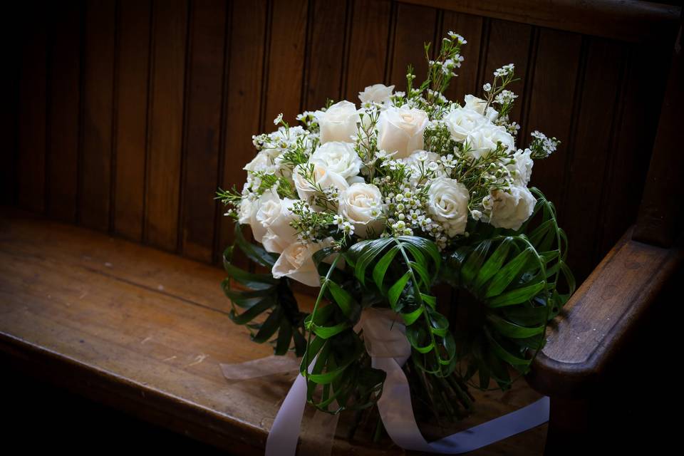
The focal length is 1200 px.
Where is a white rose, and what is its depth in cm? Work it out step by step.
Pixel: (301, 262)
Endpoints: (271, 273), (333, 256)
Span in the image = sqrt((333 - 271)^2 + (273 - 256)^2) = 64 px
Actual span: about 6.9 cm
Distance from the camera = focal length * actual span / span in the image = 1200 * 6.9 / 64 = 129.4 cm
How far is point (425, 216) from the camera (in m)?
1.209
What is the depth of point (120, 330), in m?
1.562
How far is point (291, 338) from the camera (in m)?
1.434
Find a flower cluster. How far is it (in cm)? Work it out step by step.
Pixel: (390, 169)
Endpoints: (227, 211), (552, 137)
Span in the image = sqrt((552 - 227)^2 + (211 - 137)^2) = 333 px
Actual span: about 34.7 cm
Distance from the camera = focal length * actual span / span in the image = 1200 * 34.7 / 333 = 125.0 cm
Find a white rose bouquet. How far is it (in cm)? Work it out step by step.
Pixel: (400, 240)
Endpoints: (232, 303), (557, 143)
Span in the image = sqrt((557 - 232)^2 + (303 - 143)^2) = 362 px
Actual span: about 37.9 cm
Distance from the camera = focal length * actual span / span in the image = 1200 * 37.9 / 362 = 125.6 cm
